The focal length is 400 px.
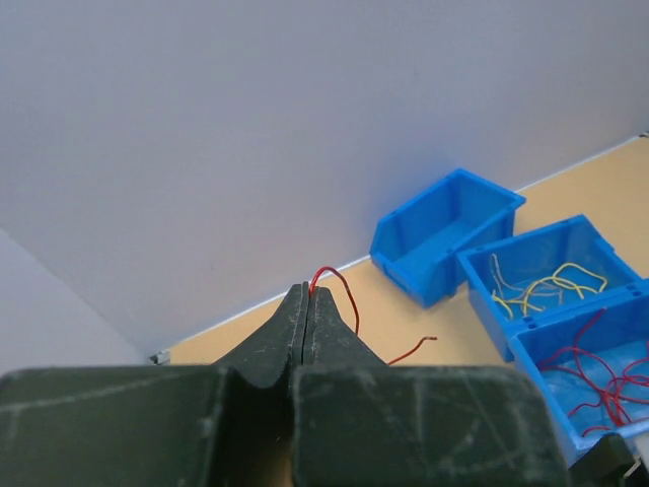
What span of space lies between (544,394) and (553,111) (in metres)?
0.553

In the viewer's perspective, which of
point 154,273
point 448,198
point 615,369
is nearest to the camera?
point 615,369

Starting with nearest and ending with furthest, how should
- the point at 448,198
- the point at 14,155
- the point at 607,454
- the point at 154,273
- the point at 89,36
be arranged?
the point at 607,454
the point at 89,36
the point at 14,155
the point at 154,273
the point at 448,198

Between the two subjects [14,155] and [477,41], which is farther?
[477,41]

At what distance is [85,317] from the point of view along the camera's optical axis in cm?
64.9

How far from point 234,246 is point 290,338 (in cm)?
62.5

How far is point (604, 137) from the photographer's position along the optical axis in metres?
0.834

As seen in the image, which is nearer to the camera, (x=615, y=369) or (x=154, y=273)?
(x=615, y=369)

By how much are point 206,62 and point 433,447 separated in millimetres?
568

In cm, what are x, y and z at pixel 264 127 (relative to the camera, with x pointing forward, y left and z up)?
(58.7, 9.4, 18.1)

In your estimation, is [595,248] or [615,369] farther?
[595,248]

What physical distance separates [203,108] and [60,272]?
0.349 meters

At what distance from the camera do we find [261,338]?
9.3cm

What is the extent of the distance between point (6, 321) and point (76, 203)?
0.177 m

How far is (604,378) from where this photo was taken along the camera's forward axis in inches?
20.87

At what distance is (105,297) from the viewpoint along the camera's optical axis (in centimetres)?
67.6

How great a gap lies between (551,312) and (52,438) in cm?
56.9

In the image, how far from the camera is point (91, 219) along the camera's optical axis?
585mm

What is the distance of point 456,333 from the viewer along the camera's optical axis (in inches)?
25.29

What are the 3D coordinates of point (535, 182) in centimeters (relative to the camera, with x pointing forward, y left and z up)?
(84.1, -44.4, 14.4)

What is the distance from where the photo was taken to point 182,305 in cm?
74.0

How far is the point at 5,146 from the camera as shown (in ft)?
1.615

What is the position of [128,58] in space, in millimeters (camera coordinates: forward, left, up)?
(478, 243, 232)
